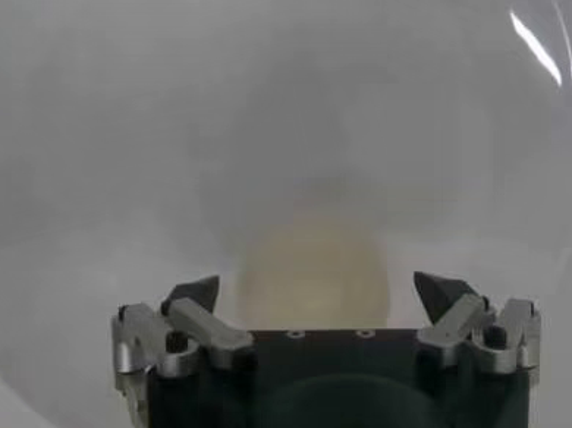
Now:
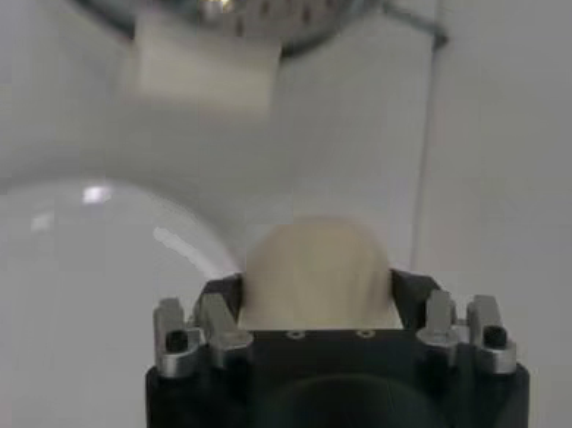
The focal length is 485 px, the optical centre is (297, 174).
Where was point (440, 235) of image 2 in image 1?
out of view
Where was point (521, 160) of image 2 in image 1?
out of view
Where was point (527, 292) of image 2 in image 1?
out of view
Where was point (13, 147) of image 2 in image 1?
out of view
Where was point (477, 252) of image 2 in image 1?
out of view
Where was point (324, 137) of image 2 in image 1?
out of view
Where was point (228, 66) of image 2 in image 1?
out of view
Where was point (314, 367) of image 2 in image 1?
on the gripper
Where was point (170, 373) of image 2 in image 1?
on the gripper
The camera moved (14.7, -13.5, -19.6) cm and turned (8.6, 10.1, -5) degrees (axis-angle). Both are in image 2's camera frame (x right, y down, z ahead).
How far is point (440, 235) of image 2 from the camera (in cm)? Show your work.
Match in image 1: out of view, so can't triangulate
Estimated depth ≈ 54.6 cm
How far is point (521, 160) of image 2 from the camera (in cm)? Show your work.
Match in image 1: out of view, so can't triangulate
Estimated depth ≈ 46.2 cm
